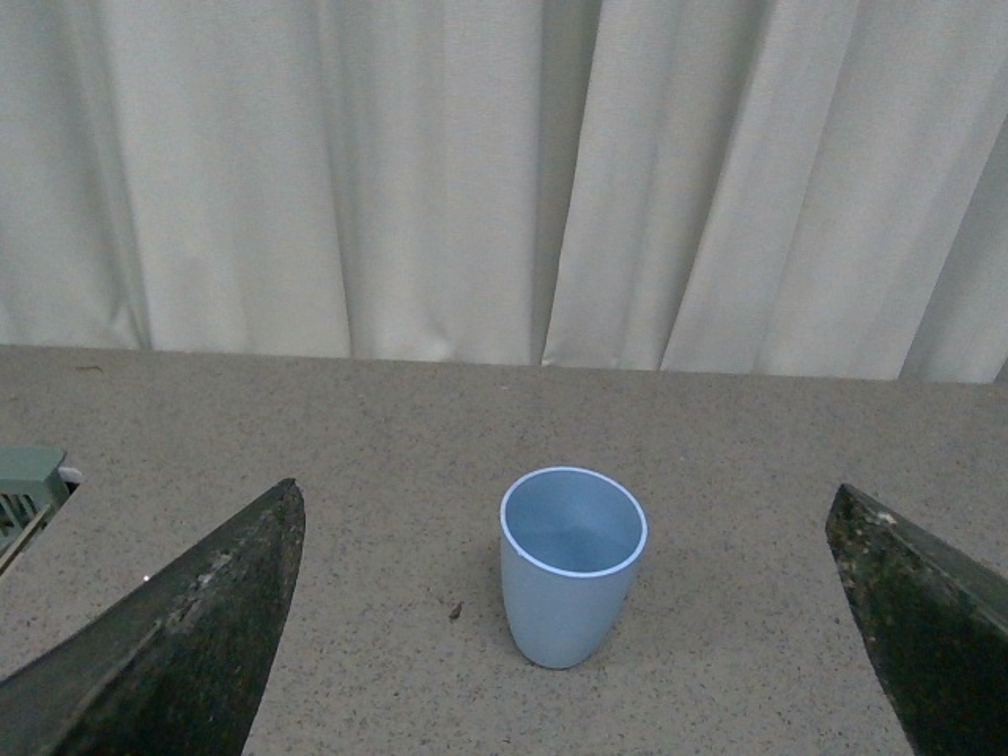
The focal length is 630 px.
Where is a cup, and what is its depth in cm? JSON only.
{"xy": [572, 523], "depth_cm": 38.9}
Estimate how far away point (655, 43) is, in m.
0.503
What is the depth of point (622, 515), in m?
0.361
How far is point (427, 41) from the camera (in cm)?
50.8
